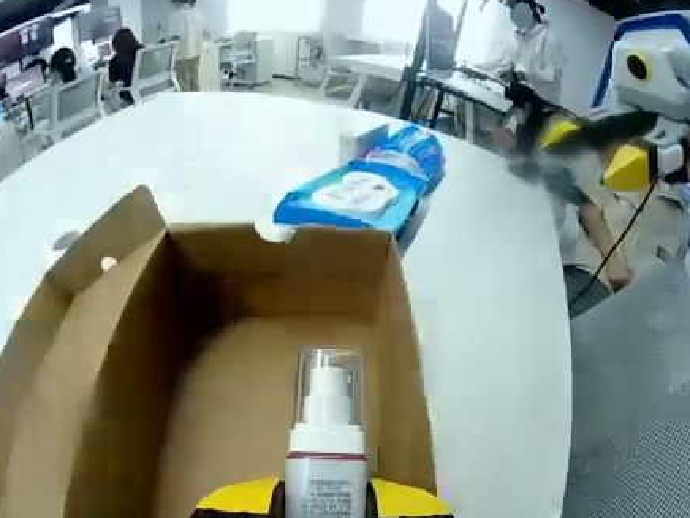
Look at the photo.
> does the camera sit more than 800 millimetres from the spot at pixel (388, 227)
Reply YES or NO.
NO
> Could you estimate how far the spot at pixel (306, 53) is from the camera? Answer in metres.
3.752 metres
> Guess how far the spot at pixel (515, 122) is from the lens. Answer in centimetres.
160.6 centimetres
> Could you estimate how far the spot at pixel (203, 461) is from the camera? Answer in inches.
6.7 inches
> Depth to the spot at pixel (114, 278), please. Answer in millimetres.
197 millimetres
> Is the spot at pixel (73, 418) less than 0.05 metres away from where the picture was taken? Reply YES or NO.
NO
